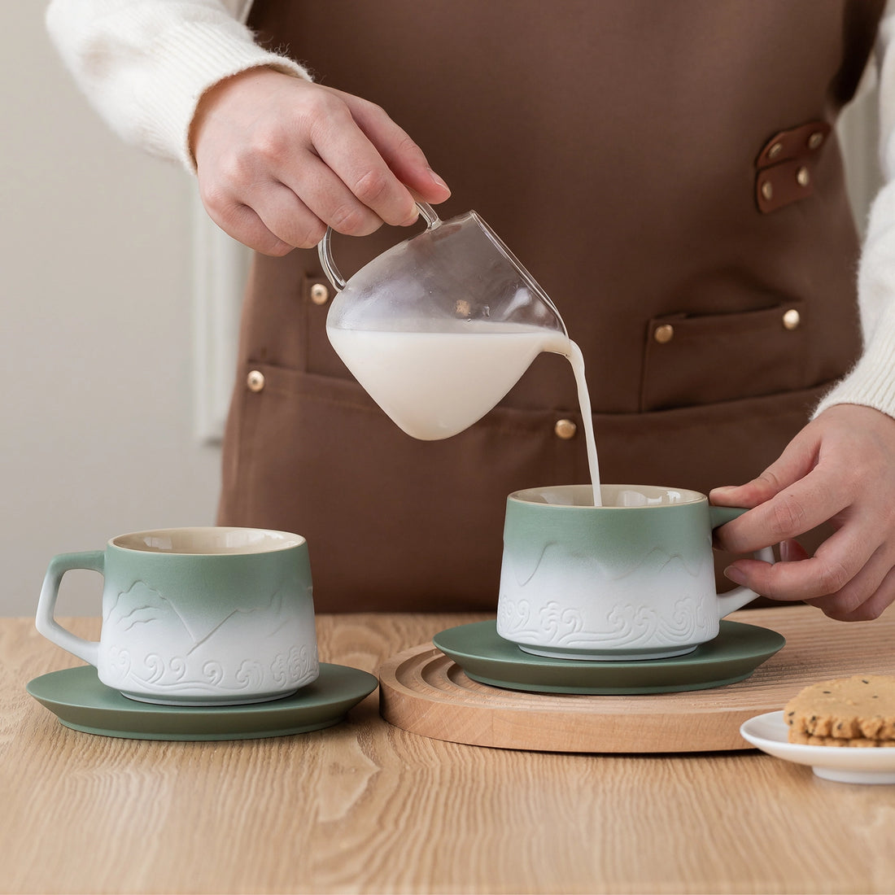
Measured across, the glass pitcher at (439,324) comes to 100 millimeters.
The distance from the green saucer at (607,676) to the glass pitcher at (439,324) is 168 millimeters.
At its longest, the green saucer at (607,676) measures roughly 146 millimeters.
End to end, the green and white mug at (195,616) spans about 114 millimeters.
